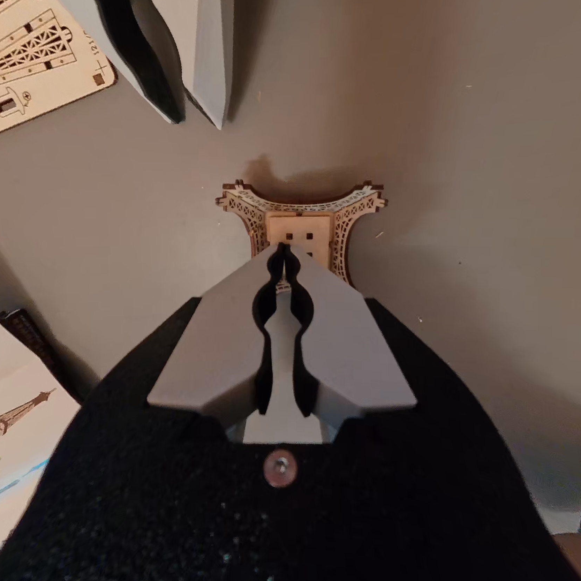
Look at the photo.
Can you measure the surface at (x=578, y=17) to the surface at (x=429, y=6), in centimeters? 6.4 cm.
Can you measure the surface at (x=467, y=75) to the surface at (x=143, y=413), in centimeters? 18.4 cm.
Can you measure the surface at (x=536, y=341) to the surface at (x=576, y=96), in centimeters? 14.3 cm.
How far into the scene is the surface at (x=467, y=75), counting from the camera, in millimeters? 128 mm.
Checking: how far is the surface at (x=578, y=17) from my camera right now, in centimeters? 11.9 cm.
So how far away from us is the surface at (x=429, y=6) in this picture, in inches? 4.6 in.
